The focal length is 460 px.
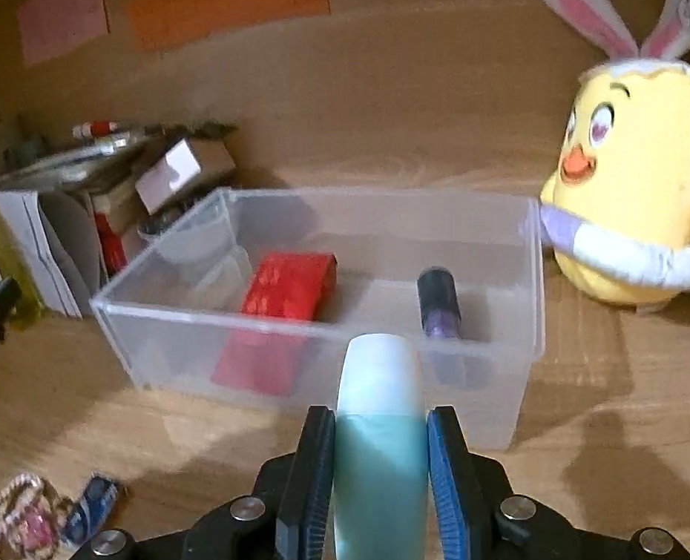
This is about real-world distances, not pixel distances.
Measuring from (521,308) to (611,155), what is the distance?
0.421 ft

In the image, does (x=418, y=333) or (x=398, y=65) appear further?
(x=398, y=65)

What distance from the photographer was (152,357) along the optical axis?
27.6cm

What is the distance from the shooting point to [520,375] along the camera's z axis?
187 millimetres

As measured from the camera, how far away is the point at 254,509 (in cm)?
7.7

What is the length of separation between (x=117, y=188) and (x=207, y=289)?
139 millimetres

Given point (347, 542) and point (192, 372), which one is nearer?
point (347, 542)

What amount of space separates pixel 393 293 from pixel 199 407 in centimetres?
16.7

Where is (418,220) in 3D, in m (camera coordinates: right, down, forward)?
(0.054, -0.044, 0.335)

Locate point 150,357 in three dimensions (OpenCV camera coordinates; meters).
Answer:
(-0.127, 0.049, 0.277)

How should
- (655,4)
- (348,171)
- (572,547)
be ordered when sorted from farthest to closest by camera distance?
(348,171) → (655,4) → (572,547)

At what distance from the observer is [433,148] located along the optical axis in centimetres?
40.2

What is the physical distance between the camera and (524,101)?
14.01 inches

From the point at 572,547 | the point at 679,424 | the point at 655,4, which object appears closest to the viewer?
the point at 572,547

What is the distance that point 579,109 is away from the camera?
27.7 cm

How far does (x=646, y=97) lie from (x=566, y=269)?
0.436 ft

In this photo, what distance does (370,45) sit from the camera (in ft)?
1.19

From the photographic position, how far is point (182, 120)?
0.44 metres

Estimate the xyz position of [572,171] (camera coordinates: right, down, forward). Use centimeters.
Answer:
(15.2, -7.6, 27.8)

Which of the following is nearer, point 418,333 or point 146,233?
point 418,333

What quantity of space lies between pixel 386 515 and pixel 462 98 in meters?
0.36

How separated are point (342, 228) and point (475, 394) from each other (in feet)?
0.64

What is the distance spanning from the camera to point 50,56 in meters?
0.42
